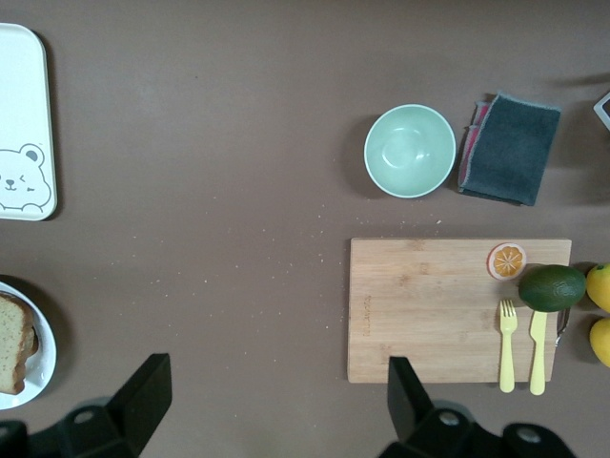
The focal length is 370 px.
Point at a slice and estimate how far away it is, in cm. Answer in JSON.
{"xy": [17, 338], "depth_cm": 53.6}
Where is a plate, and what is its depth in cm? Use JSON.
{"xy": [29, 191], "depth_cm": 54.3}
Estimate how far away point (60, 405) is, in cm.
62.2
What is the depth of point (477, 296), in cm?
55.9
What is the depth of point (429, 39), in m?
0.502
